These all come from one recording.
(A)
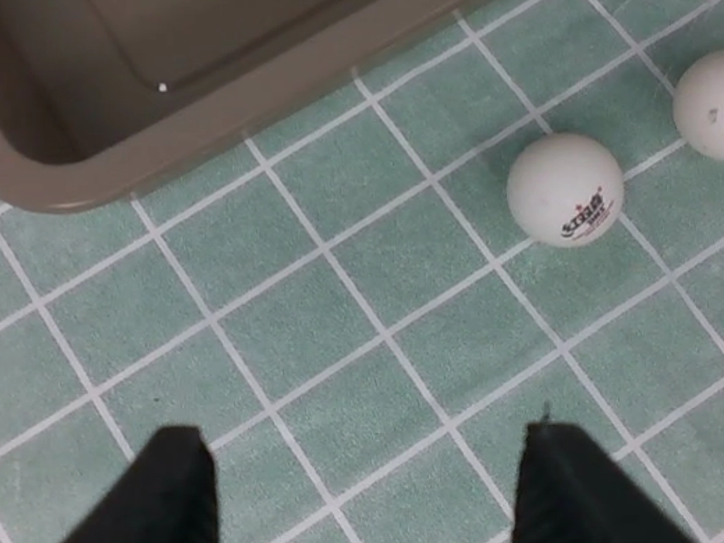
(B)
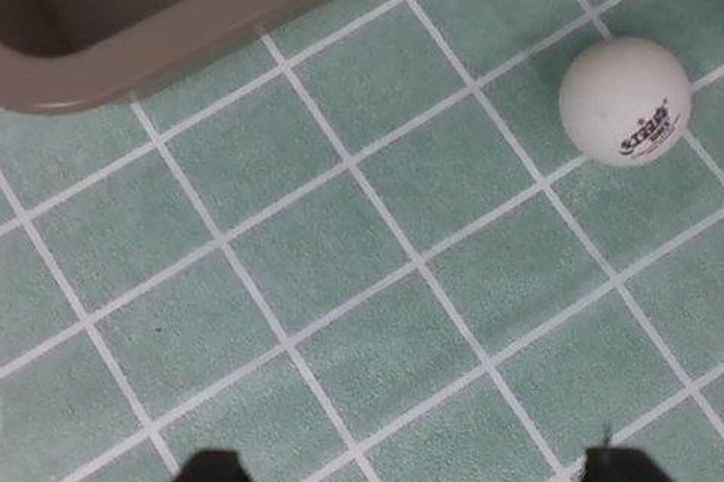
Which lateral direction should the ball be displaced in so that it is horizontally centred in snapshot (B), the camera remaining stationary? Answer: Left.
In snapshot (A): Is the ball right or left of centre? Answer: Right.
